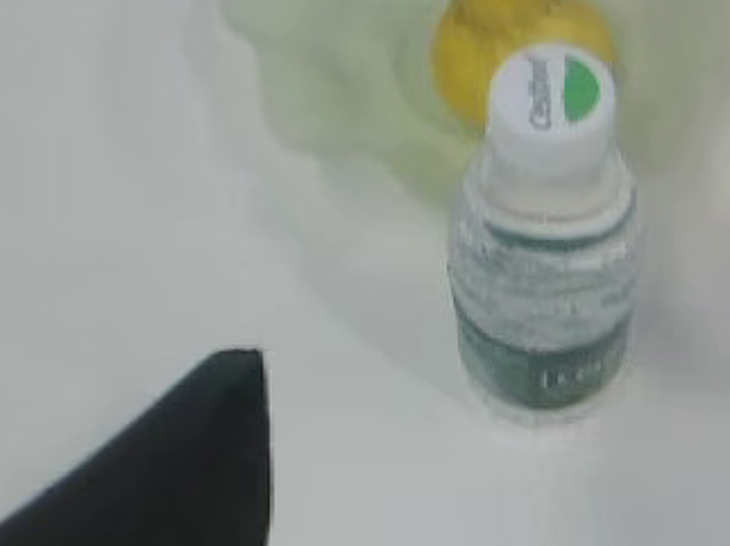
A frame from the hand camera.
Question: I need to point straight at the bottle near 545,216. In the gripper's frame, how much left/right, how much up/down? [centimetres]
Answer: Right by 0.1 cm, down by 5.1 cm

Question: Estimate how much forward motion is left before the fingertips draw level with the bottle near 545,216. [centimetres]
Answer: 16.1 cm

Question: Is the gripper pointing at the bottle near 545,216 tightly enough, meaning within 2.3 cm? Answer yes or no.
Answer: No

